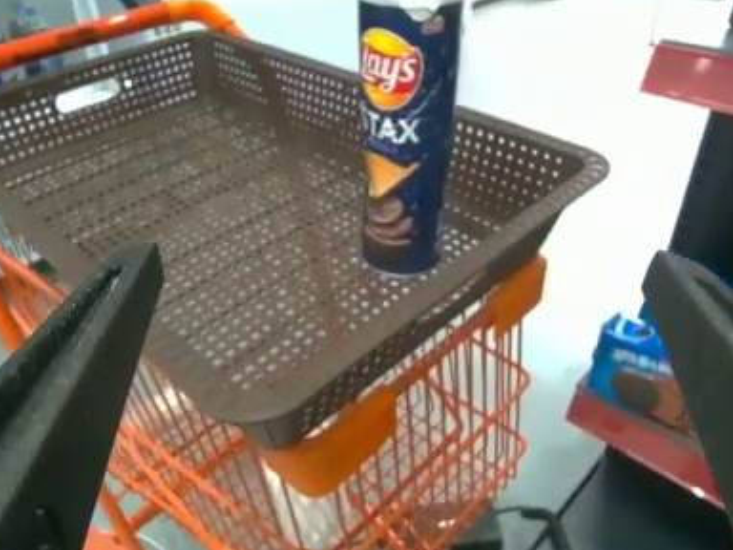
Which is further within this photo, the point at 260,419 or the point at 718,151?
the point at 718,151

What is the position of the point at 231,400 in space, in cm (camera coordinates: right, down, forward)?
(-7.1, 6.6, 32.7)

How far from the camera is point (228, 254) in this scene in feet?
1.73

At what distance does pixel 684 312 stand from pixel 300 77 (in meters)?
0.58

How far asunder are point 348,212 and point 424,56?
7.91 inches

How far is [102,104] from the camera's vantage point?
0.68 m

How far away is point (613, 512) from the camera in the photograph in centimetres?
102.6

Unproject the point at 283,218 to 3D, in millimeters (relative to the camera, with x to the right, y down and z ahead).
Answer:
(-74, -50, 563)

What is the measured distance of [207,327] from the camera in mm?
461

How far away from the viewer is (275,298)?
0.48 m

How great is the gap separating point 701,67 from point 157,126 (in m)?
0.52

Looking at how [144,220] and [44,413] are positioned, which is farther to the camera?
[144,220]

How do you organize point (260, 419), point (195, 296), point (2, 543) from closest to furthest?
point (2, 543) → point (260, 419) → point (195, 296)

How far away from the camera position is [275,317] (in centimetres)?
47.0

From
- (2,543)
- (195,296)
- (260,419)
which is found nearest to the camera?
(2,543)

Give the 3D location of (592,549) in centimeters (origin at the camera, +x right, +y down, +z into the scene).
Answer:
(35.9, 43.7, 99.3)

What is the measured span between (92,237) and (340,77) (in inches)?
10.62

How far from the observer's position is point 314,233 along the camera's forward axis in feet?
1.78

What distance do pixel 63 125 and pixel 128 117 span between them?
0.07 metres

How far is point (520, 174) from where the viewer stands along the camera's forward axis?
20.65 inches

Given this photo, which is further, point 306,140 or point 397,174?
point 306,140

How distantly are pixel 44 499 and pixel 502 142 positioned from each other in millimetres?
491

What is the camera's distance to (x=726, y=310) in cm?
10.8
